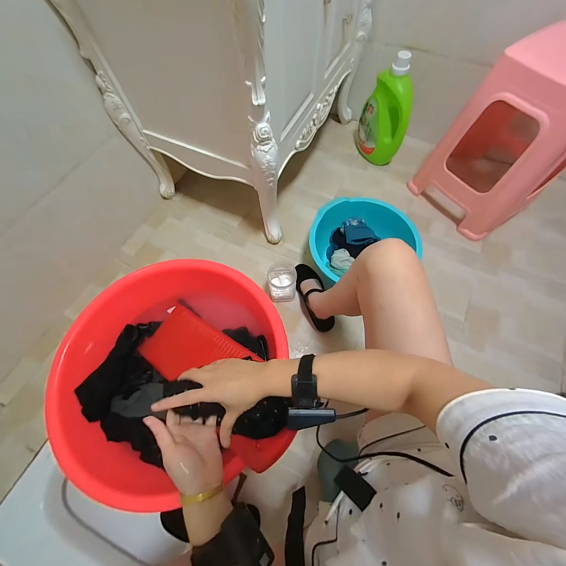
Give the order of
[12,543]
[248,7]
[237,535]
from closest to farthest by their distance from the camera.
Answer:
[237,535], [248,7], [12,543]

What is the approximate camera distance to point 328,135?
1285 millimetres

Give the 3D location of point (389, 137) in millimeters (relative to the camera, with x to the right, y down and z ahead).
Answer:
(450, -617, 1083)

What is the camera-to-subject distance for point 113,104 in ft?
2.527

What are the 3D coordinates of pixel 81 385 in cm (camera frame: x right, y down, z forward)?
(-53.7, 27.2, 68.3)

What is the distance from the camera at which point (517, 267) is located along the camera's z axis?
994 millimetres

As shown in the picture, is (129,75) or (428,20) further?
(428,20)

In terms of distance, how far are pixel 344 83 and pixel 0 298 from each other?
1.567 meters

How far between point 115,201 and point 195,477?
1.050 meters

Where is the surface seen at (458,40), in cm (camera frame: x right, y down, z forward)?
(68.8, -94.9, 100.3)

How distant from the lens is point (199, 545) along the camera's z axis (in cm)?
30.9

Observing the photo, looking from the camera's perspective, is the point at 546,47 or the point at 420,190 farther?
the point at 420,190

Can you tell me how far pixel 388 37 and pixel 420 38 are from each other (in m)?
0.127

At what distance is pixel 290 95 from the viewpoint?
71.0 cm

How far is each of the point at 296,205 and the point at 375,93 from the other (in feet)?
1.744

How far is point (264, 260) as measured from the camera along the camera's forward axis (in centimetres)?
101.1

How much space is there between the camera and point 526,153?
760mm

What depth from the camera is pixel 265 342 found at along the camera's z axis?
78.9 cm

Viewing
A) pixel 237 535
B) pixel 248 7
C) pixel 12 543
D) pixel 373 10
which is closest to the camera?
pixel 237 535

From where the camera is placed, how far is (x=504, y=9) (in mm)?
893

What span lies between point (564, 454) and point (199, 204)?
3.897ft

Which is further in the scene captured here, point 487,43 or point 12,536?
point 487,43

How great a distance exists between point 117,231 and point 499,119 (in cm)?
166.1
